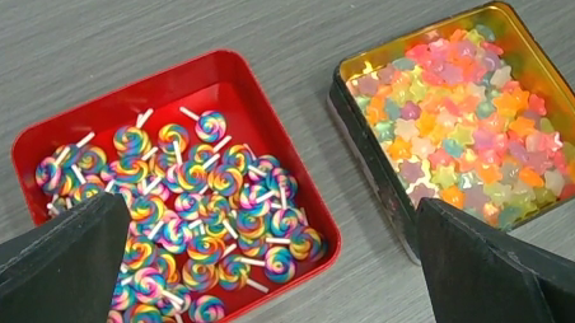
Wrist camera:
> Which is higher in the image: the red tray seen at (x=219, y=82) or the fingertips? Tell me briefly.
The red tray seen at (x=219, y=82) is higher in the image.
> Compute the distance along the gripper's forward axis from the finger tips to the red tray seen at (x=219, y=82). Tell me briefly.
23 cm more.
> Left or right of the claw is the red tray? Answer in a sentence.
It's left for the red tray.
